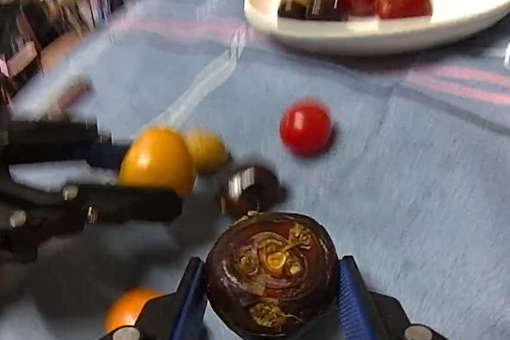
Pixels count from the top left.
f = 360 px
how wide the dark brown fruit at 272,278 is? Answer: It measures about 4.6 cm.
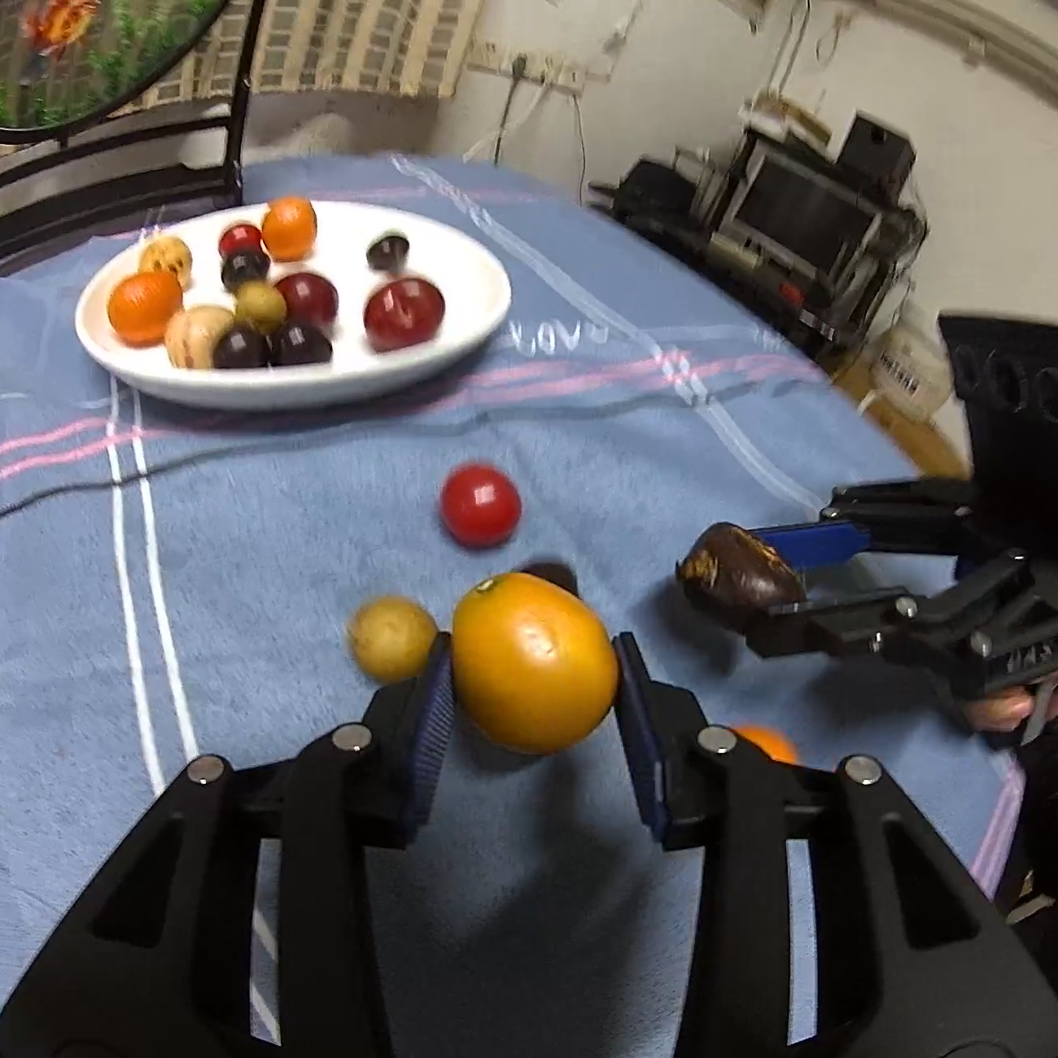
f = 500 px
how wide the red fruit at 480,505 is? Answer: It measures about 2.9 cm.
